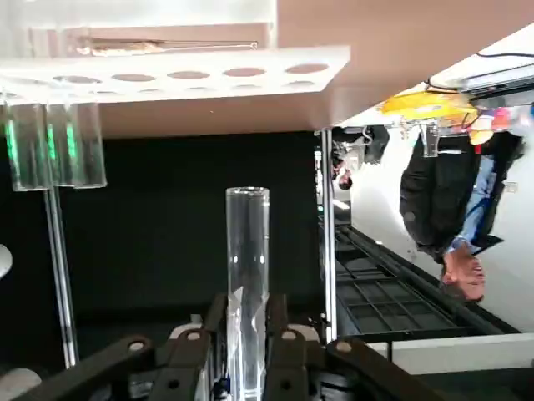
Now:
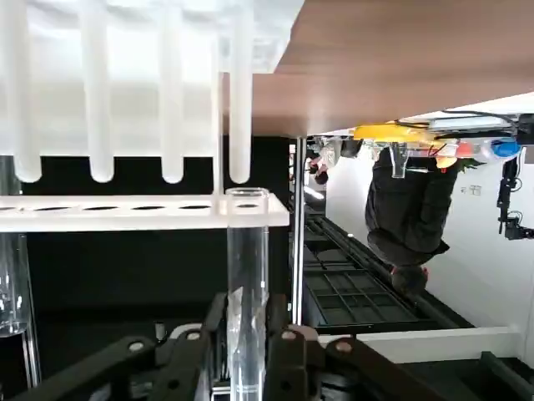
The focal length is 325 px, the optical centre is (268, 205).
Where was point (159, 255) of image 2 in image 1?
[190, 255]
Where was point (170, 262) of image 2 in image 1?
[201, 262]
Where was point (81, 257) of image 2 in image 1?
[115, 260]
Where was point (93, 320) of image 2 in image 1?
[128, 322]
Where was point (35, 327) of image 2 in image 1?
[75, 330]
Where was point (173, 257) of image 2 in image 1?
[204, 257]
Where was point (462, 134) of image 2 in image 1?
[500, 91]
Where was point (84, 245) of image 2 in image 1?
[118, 247]
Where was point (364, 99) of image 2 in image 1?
[399, 34]
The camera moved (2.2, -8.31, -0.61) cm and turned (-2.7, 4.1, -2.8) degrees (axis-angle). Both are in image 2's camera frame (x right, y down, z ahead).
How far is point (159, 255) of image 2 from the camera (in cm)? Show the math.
Same point in image 1: (190, 255)
Lens distortion: small
Without the rotation = (190, 255) rotated by (2.7, -4.1, 2.8) degrees = (163, 236)
Shift in y = 236 - 255 = -19 px
Pixels from centre = 236 - 205 = 31 px
Depth = (focal length * move down - pixels from centre * move ahead) / shift = (325 * (-8.31) - 31 * (-0.61)) / (-19) = (-2700.75 - (-18.91)) / (-19) = -2681.84 / (-19) = 141.1 cm
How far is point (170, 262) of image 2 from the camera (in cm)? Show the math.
Same point in image 1: (201, 262)
Lens distortion: small
Without the rotation = (201, 262) rotated by (2.7, -4.1, 2.8) degrees = (175, 243)
Shift in y = 243 - 262 = -19 px
Pixels from centre = 243 - 205 = 38 px
Depth = (focal length * move down - pixels from centre * move ahead) / shift = (325 * (-8.31) - 38 * (-0.61)) / (-19) = (-2700.75 - (-23.18)) / (-19) = -2677.57 / (-19) = 140.9 cm
